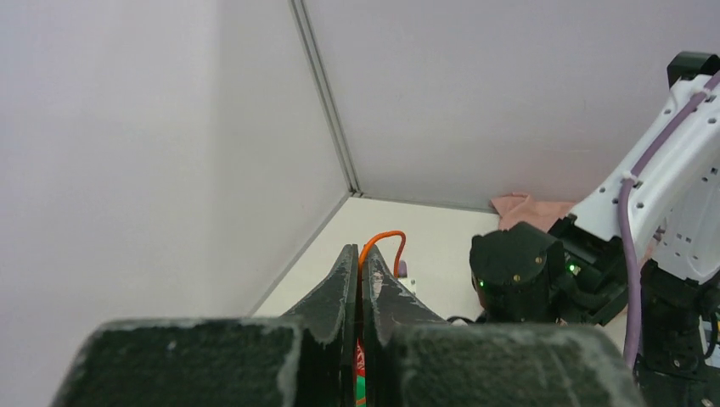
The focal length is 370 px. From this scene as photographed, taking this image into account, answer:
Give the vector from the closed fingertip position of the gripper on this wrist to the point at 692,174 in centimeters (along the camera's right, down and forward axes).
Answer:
(29.4, -4.6, 17.5)

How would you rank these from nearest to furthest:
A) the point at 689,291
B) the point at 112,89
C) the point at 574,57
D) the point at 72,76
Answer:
1. the point at 689,291
2. the point at 72,76
3. the point at 112,89
4. the point at 574,57

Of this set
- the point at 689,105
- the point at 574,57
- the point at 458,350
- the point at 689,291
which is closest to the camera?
the point at 458,350

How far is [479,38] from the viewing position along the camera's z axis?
2.463ft

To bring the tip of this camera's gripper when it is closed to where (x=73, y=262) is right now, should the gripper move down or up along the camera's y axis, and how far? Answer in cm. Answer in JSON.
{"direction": "down", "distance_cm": 6.8}

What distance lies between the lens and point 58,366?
21.28 inches

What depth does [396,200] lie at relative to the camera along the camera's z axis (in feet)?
3.70

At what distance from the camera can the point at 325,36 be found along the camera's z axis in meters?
0.91

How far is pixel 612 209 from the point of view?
32.8 centimetres

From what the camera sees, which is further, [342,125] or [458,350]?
[342,125]

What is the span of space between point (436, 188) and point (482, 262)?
768 mm

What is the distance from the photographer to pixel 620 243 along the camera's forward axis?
313mm

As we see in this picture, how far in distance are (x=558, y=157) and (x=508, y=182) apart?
135 millimetres

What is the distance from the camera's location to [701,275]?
466 millimetres

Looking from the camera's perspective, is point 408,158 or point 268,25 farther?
point 408,158

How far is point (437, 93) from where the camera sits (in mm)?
866

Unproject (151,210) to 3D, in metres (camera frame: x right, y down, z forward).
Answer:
(-0.376, 0.010, 0.640)

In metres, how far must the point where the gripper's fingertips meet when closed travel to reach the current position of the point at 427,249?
0.73

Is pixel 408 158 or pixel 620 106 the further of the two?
pixel 408 158

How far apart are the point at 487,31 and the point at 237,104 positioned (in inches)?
21.18

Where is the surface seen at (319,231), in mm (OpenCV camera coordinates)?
(-129, 76, 1026)

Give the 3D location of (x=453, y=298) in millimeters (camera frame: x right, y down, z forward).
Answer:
(176, 186, 731)

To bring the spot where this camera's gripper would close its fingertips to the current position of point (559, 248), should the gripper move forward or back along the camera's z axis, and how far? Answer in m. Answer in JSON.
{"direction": "forward", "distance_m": 0.130}

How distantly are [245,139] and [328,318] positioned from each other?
78.7cm

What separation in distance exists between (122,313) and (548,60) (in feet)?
2.98

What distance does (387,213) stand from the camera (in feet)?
3.30

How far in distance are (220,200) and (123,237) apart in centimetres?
19.7
